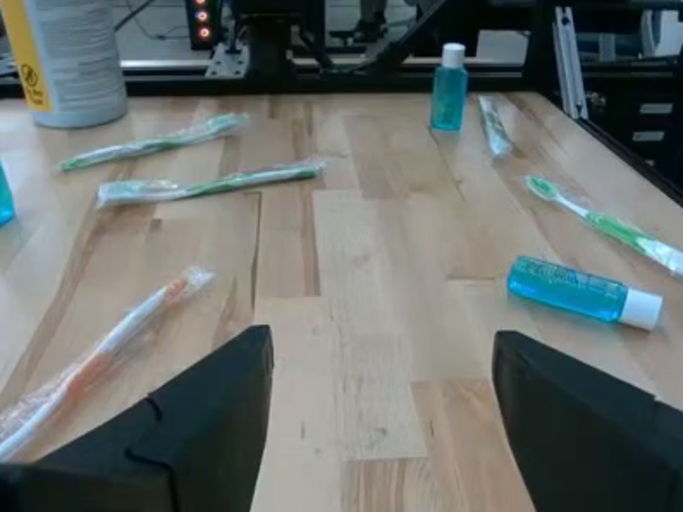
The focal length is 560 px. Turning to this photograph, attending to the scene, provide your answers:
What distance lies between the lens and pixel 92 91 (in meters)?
0.59

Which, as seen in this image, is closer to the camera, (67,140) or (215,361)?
(215,361)

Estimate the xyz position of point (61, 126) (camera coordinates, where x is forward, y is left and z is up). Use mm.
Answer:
(598, 305, 141)

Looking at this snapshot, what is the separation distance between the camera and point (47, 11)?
54.9cm

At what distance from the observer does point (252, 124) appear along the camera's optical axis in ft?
1.92

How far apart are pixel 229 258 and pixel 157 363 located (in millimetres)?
102

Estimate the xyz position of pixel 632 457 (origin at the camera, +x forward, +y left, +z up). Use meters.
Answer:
(0.065, -0.034, -0.024)

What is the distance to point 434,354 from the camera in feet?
1.05

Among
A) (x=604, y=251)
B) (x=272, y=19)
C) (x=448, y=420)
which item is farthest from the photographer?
(x=272, y=19)

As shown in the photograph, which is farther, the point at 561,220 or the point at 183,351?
the point at 561,220

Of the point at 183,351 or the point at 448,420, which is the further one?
the point at 183,351

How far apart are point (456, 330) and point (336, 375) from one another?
82 millimetres

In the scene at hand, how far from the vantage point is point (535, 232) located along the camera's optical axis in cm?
42.8

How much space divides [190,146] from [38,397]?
319mm

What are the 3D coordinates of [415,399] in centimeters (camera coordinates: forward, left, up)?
(29.2, -3.9, -7.5)

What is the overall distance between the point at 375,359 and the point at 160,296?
0.467ft

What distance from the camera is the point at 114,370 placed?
1.017ft

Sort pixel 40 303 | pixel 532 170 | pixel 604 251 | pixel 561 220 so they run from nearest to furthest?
1. pixel 40 303
2. pixel 604 251
3. pixel 561 220
4. pixel 532 170

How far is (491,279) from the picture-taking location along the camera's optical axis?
379 millimetres

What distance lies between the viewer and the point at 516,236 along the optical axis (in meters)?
0.42

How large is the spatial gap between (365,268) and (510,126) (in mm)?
295

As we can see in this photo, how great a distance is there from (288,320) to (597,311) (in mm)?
190

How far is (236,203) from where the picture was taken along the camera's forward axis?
1.493 ft
